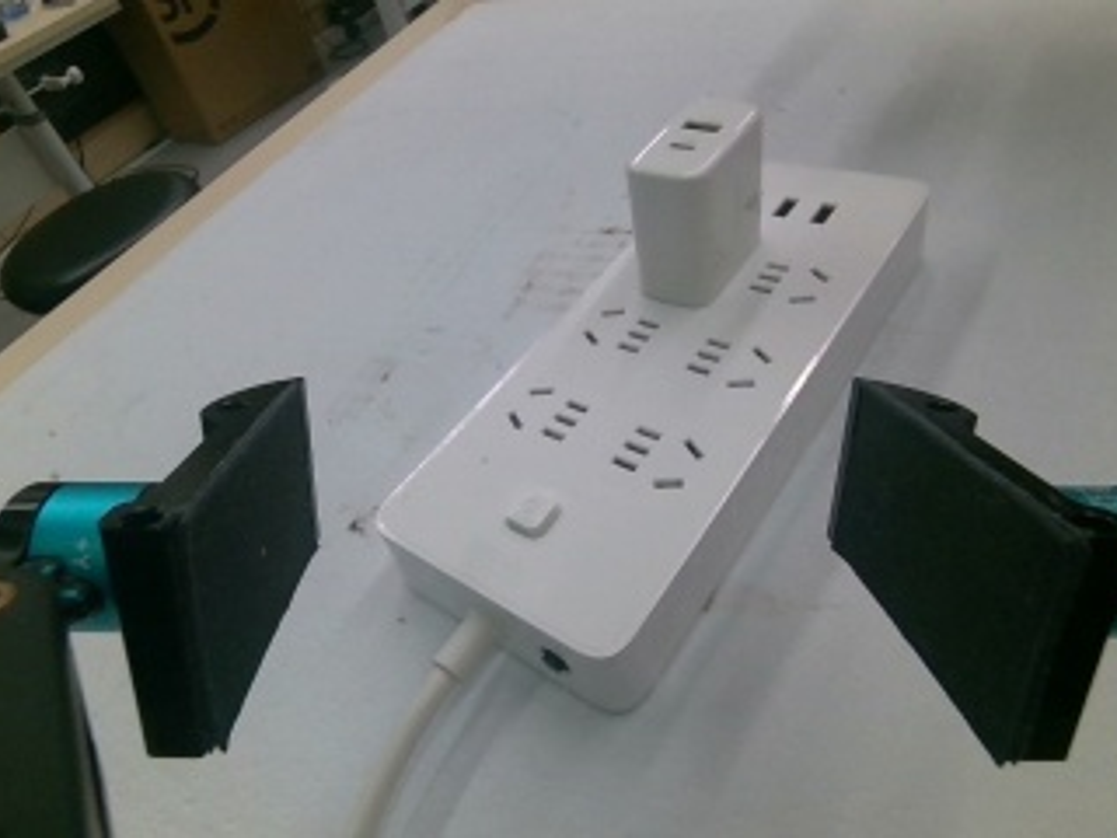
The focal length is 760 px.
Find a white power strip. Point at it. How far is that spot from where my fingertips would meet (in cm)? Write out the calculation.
Where the fingertips would meet: pixel (571, 469), depth ≈ 11.4 cm
White power strip: pixel (570, 522), depth ≈ 20.4 cm
Forward = object depth - fingertip depth = 20.4 - 11.4 = 9.0 cm
Right of the fingertips ≈ 0.8 cm
Down from the fingertips ≈ 2.0 cm
Straight-line distance = √(forward² + right² + down²) = √(9.0² + 0.8² + 2.0²) = 9.3 cm
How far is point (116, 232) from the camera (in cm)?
105.5
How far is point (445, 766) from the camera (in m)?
0.196
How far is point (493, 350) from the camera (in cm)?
30.8
